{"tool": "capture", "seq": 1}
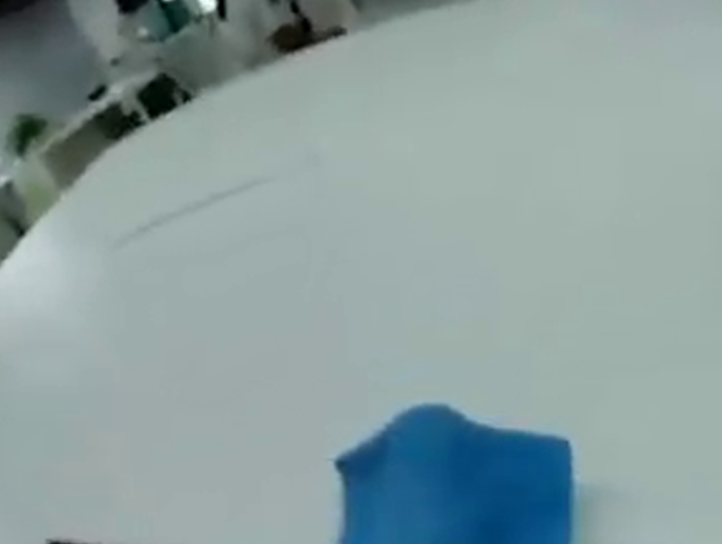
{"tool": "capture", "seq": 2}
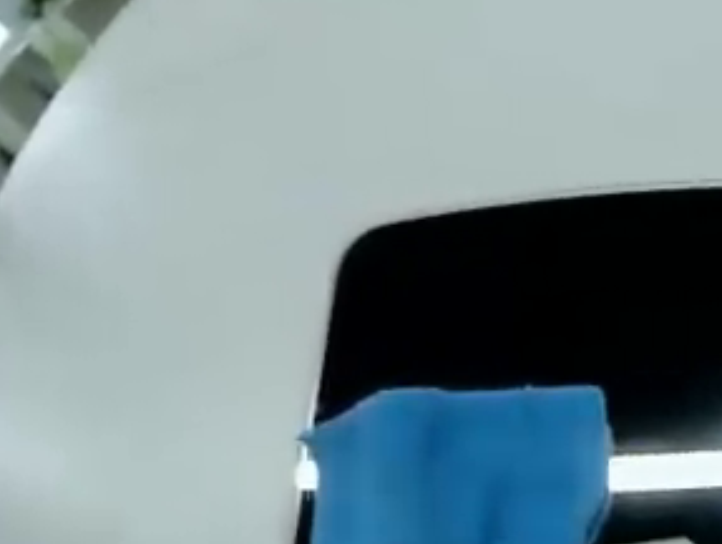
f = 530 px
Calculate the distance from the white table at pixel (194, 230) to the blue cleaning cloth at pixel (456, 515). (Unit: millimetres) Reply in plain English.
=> That's roughly 217 mm.
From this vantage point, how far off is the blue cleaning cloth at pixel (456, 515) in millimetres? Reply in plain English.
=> 101 mm from the camera.
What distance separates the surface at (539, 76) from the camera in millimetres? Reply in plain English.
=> 213 mm, roughly.
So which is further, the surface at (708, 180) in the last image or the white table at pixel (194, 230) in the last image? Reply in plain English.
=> The white table at pixel (194, 230) in the last image, I'd say.
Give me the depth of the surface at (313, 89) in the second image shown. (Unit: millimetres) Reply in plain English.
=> Estimated at 293 mm.
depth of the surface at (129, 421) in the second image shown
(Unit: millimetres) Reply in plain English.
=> Close to 225 mm.
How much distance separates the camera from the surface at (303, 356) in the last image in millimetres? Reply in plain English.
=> About 191 mm.
